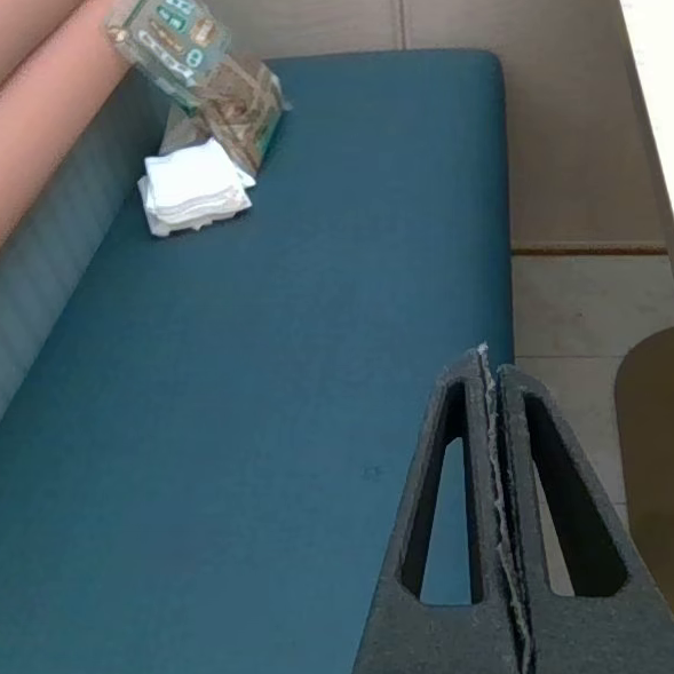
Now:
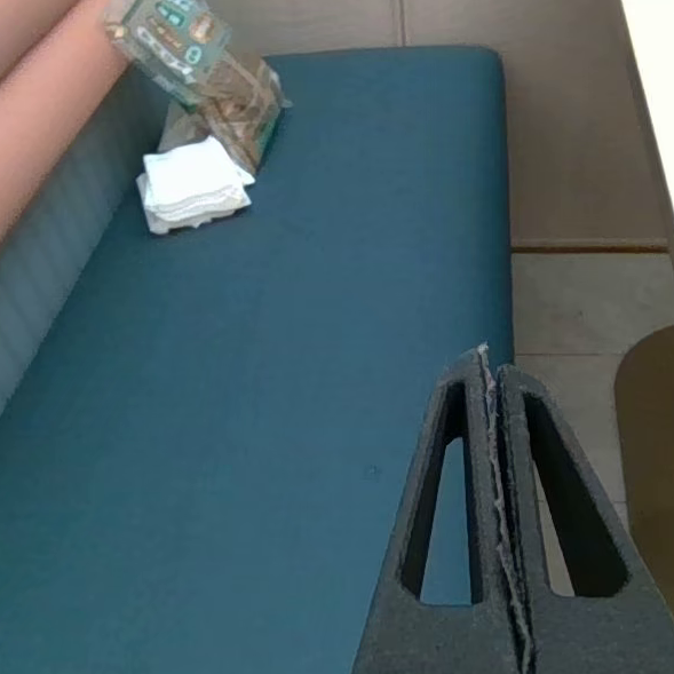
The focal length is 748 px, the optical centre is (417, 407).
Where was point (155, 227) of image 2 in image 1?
[156, 229]
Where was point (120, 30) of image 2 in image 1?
[122, 33]
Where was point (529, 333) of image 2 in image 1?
[529, 335]
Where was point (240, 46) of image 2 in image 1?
[241, 49]
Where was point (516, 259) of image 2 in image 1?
[516, 261]
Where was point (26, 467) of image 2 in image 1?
[28, 468]
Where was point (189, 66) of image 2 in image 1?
[190, 69]
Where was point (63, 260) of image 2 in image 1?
[65, 262]
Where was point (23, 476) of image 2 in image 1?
[25, 477]
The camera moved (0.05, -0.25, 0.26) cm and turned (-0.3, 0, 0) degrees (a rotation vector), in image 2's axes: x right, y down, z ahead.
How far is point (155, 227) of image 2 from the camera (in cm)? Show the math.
In image 1: (156, 229)
Lens distortion: small
Corrected for the turn = (156, 229) rotated by (0.3, 0, 0) degrees = (156, 225)
Parallax in y = 225 - 227 = -2 px, too small to triangulate
Depth: about 99.4 cm
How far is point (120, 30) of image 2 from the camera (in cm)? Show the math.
In image 1: (122, 33)
Lens distortion: small
Corrected for the turn = (122, 33) rotated by (0.3, 0, 0) degrees = (121, 28)
Parallax in y = 28 - 30 = -2 px, too small to triangulate
Depth: about 93.4 cm
